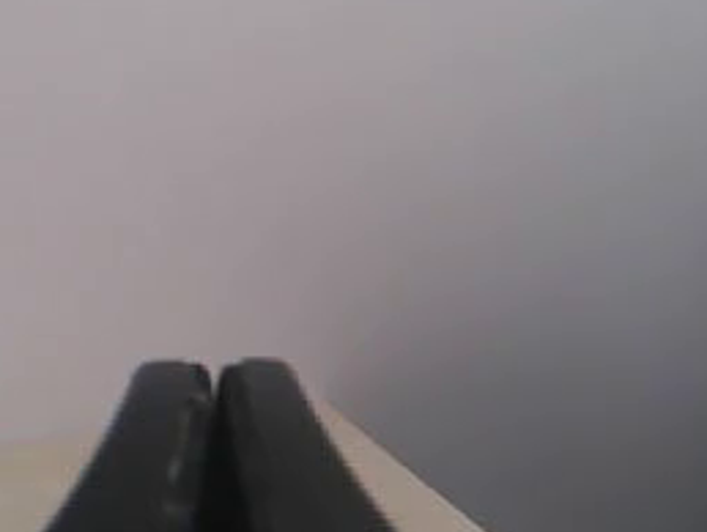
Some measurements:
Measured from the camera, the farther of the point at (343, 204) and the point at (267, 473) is the point at (343, 204).
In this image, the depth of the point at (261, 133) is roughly 74.7 cm.
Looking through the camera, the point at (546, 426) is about 90.4 cm away.
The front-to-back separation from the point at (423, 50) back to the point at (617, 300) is 12.2 cm.
